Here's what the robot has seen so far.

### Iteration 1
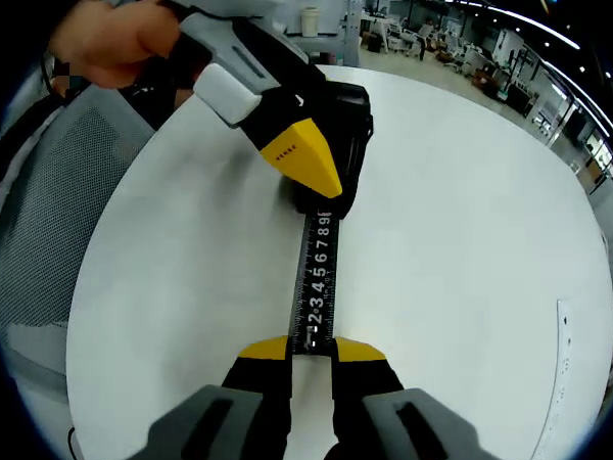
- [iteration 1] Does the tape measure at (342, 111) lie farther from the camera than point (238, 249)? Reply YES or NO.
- NO

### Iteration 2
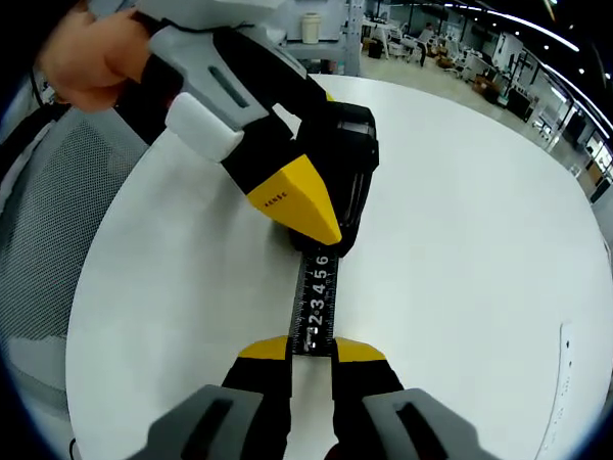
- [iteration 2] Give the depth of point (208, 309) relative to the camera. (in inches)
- 5.3 in or so.
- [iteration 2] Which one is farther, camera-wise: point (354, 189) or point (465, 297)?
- That would be point (465, 297).

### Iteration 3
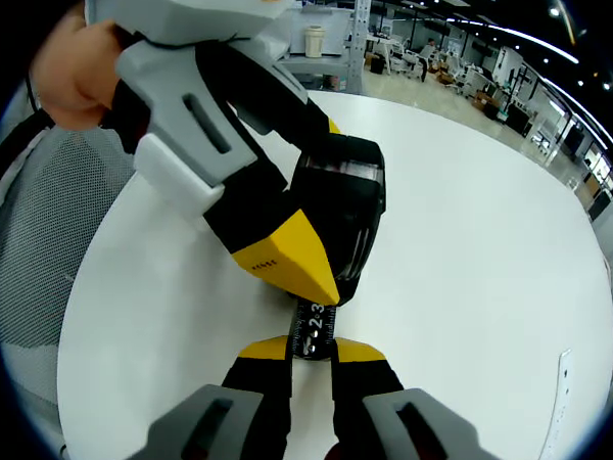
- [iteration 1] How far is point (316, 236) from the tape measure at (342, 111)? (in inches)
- Around 3.3 in, point to point.
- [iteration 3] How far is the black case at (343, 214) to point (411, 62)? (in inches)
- Around 187.6 in.
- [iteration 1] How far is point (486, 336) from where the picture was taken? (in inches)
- About 4.4 in from the camera.
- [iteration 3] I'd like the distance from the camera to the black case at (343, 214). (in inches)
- Depth: 3.5 in.
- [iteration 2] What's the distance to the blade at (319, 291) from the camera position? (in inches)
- About 4.9 in from the camera.
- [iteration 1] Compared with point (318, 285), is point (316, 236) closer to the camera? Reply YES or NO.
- NO
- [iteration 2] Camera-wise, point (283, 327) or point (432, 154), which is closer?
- It's point (283, 327).
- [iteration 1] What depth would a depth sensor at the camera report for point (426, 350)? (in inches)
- Around 4.5 in.
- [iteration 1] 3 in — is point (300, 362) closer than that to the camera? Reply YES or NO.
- NO
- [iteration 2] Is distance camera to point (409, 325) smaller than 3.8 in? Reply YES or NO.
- NO
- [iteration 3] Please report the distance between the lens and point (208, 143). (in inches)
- I'd estimate 2.3 in.
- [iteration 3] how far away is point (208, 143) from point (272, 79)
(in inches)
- Looks like 3.0 in.
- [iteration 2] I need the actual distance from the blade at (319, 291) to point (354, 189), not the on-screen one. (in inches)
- 2.5 in
